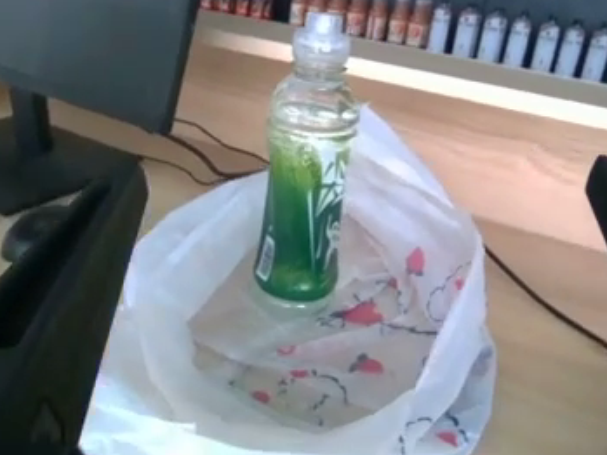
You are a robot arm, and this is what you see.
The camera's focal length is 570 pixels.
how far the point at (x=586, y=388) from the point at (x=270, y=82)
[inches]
about 18.3 in
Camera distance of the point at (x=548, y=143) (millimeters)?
about 562 mm
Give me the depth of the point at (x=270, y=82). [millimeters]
about 668 mm
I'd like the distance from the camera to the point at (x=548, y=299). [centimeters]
about 48.0 cm
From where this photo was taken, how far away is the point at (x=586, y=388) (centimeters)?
about 38.3 cm
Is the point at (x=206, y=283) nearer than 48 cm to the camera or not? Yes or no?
yes
